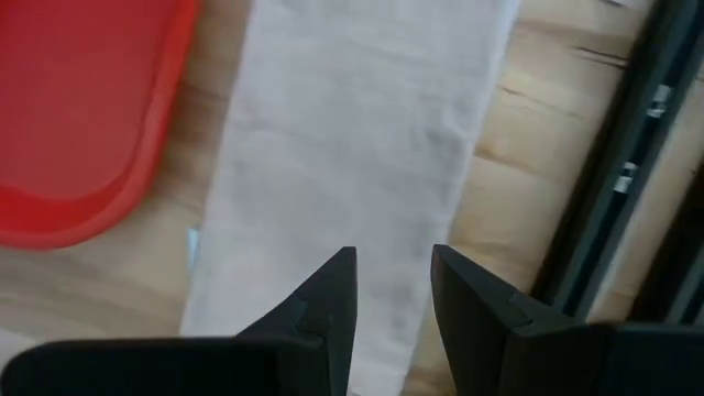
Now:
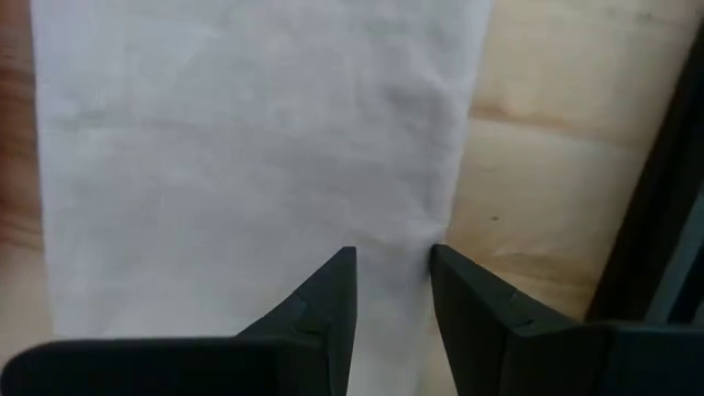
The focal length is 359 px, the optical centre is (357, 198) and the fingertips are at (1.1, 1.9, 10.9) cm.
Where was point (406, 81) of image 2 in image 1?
[439, 128]
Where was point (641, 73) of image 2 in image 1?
[569, 144]
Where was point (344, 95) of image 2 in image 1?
[403, 130]
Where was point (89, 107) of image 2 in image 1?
[258, 117]
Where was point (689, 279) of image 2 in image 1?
[586, 265]
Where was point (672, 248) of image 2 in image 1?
[579, 245]
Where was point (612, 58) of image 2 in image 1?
[554, 133]
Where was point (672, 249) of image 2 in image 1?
[579, 245]
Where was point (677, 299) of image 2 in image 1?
[579, 277]
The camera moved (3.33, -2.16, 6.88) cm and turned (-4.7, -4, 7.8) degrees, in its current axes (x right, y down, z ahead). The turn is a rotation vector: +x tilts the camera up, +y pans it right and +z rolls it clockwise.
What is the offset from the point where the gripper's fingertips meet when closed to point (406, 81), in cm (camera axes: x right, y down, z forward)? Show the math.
Same point in image 1: (439, 128)
Lens distortion: small
With the camera's turn undone = (439, 128) rotated by (4.7, 4, -7.8) degrees = (455, 83)
Parallax in x = 455 - 406 = 49 px
Pixels from centre = 455 - 357 = 98 px
Depth = (focal length * move right - pixels from centre * move ahead) / parallax = (359 * 3.33 - 98 * 6.88) / 49 = (1195.47 - 674.24) / 49 = 521.23 / 49 = 10.6 cm
Right of the camera = (x - centre x) * depth / focal length = (406 - 357) * 10.6 / 359 = 1.4 cm
Down from the camera = (y - centre y) * depth / focal length = (81 - 198) * 10.6 / 359 = -3.5 cm
From the fingertips = (right, down, depth) - fingertips = (1.4, -3.5, 10.6) - (1.1, 1.9, 10.9) = (0.3, -5.4, -0.3) cm
Between the fingers? no
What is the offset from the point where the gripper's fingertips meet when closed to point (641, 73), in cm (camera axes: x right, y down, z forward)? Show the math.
Same point in image 1: (569, 144)
Lens distortion: small
With the camera's turn undone = (569, 144) rotated by (4.7, 4, -7.8) degrees = (597, 78)
Parallax in x = 597 - 641 = -44 px
Pixels from centre = 597 - 357 = 240 px
Depth = (focal length * move right - pixels from centre * move ahead) / parallax = (359 * 3.33 - 240 * 6.88) / (-44) = (1195.47 - 1651.2) / (-44) = -455.73 / (-44) = 10.4 cm
Right of the camera = (x - centre x) * depth / focal length = (641 - 357) * 10.4 / 359 = 8.2 cm
Down from the camera = (y - centre y) * depth / focal length = (73 - 198) * 10.4 / 359 = -3.6 cm
From the fingertips = (right, down, depth) - fingertips = (8.2, -3.6, 10.4) - (1.1, 1.9, 10.9) = (7.1, -5.5, -0.5) cm
Between the fingers? no
